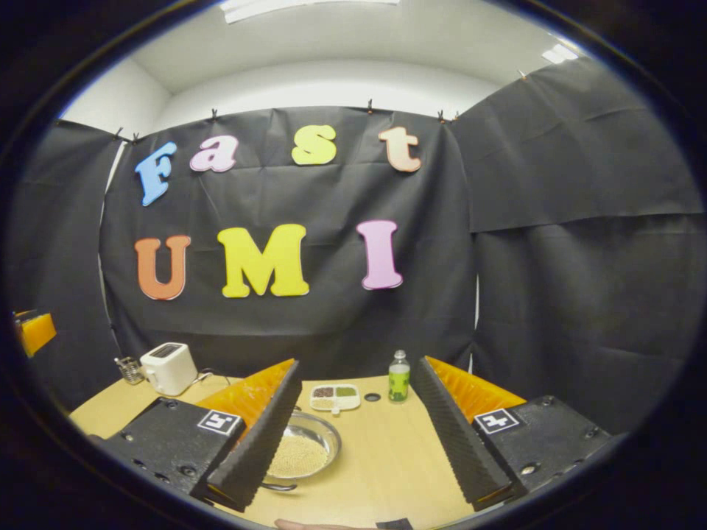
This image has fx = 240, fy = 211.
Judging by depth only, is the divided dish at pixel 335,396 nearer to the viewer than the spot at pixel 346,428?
No
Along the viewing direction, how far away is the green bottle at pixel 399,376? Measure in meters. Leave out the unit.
0.600
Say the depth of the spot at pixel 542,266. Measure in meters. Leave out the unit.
0.618
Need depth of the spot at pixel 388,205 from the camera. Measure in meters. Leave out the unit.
0.967
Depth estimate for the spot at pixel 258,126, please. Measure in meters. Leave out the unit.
0.877
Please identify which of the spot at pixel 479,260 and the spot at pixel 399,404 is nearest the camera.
spot at pixel 399,404
